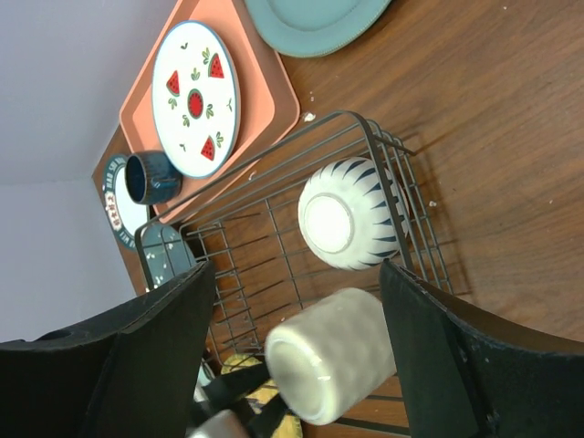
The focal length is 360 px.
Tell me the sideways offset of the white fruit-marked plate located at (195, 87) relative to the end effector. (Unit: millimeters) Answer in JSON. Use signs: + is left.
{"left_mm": 142}
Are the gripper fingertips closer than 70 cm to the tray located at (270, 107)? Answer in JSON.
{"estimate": true}
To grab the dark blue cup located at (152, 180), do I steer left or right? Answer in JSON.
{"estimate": "left"}
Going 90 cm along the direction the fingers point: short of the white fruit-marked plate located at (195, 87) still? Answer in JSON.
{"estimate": false}
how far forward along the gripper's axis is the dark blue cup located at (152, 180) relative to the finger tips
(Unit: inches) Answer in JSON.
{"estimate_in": 12.0}
